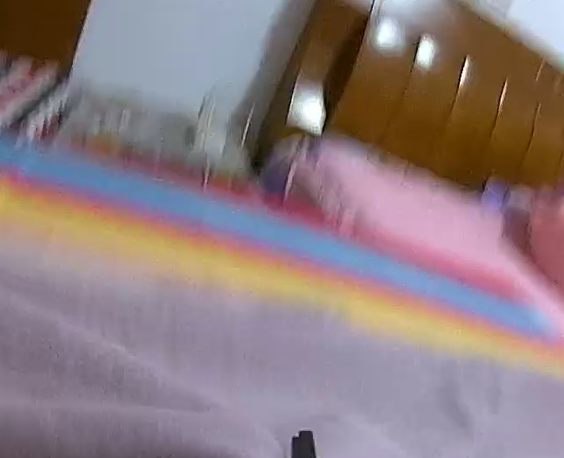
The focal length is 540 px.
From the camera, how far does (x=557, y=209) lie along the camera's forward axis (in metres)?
1.286

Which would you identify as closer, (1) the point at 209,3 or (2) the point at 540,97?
(1) the point at 209,3

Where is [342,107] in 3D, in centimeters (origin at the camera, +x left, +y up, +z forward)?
(-17.2, 35.1, 150.5)

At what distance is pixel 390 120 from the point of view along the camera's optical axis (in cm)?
155.1

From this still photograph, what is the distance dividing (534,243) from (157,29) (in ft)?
3.914

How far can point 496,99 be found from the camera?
5.350ft

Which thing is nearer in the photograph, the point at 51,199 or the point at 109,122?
the point at 51,199

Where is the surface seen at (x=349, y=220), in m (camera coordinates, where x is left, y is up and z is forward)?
(-0.133, 0.018, 1.054)

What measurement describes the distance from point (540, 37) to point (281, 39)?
94.5cm

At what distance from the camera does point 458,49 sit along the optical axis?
155.7 centimetres

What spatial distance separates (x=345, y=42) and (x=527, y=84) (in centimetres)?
66.9

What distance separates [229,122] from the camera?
64.70 inches

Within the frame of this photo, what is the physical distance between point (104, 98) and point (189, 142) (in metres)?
0.313

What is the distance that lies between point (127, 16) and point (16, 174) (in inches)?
46.95

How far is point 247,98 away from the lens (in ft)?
5.337

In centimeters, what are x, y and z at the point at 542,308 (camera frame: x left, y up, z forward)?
(-53.7, -14.7, 100.5)

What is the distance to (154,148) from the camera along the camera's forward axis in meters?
1.223

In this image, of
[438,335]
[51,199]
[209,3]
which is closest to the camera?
[51,199]

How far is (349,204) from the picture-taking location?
109.6cm

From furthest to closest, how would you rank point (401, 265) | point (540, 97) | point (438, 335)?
point (540, 97) → point (401, 265) → point (438, 335)

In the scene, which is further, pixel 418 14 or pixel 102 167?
pixel 418 14

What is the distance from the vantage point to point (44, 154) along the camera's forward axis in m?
0.464

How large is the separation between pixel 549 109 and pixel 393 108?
0.640 meters
